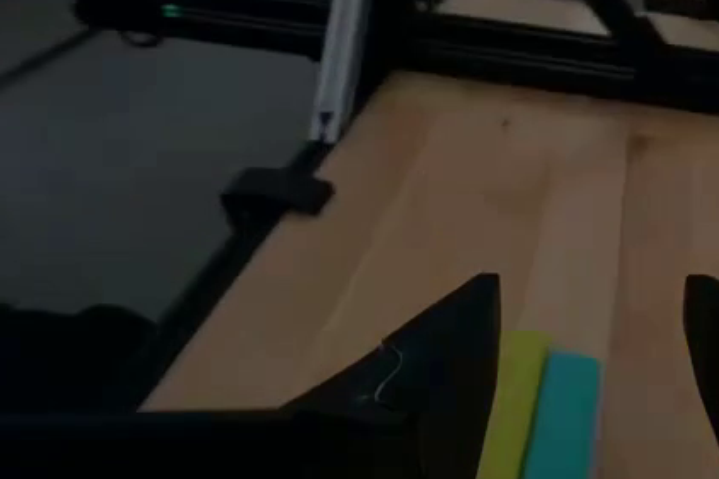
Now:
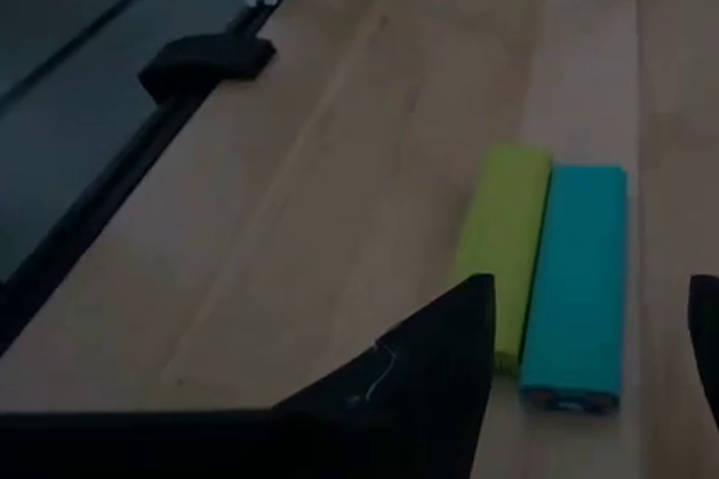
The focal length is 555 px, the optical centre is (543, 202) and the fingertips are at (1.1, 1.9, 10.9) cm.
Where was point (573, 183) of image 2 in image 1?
[561, 369]
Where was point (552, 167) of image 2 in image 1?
[548, 353]
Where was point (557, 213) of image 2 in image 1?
[549, 395]
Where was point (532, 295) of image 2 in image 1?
[525, 465]
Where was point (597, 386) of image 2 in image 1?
out of view
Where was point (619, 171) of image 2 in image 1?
[594, 362]
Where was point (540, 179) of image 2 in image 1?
[538, 363]
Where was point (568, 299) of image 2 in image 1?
[550, 467]
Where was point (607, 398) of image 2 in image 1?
out of view
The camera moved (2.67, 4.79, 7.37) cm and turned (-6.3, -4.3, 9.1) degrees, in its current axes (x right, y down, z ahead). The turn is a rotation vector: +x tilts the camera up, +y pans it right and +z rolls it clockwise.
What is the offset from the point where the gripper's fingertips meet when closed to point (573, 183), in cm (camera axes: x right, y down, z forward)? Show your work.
In image 1: (561, 369)
Lens distortion: small
Without the rotation = (561, 369) rotated by (6.3, 4.3, -9.1) degrees = (623, 297)
Disparity in y = 297 − 183 = 114 px
Pixels from centre = 297 − 202 = 95 px
Depth = (focal length × move down − pixels from centre × move ahead) / disparity = (555 × 4.79 − 95 × 7.37) / 114 = (2658.45 − 700.15) / 114 = 1958.3 / 114 = 17.2 cm
Right of the camera = (x − centre x) × depth / focal length = (573 − 543) × 17.2 / 555 = 0.9 cm
Down from the camera = (y − centre y) × depth / focal length = (183 − 202) × 17.2 / 555 = -0.6 cm
Offset = (right, down, depth) − fingertips = (0.9, -0.6, 17.2) − (1.1, 1.9, 10.9) = (-0.2, -2.5, 6.3) cm
Between the fingers? no
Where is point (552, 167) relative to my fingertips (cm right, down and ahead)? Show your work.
In image 1: (548, 353)
Lens distortion: small
Without the rotation = (548, 353) rotated by (6.3, 4.3, -9.1) degrees = (608, 284)
Disparity in y = 284 − 167 = 117 px
Pixels from centre = 284 − 202 = 82 px
Depth = (focal length × move down − pixels from centre × move ahead) / disparity = (555 × 4.79 − 82 × 7.37) / 117 = (2658.45 − 604.34) / 117 = 2054.11 / 117 = 17.6 cm
Right of the camera = (x − centre x) × depth / focal length = (552 − 543) × 17.6 / 555 = 0.3 cm
Down from the camera = (y − centre y) × depth / focal length = (167 − 202) × 17.6 / 555 = -1.1 cm
Offset = (right, down, depth) − fingertips = (0.3, -1.1, 17.6) − (1.1, 1.9, 10.9) = (-0.8, -3.0, 6.7) cm
Between the fingers? no
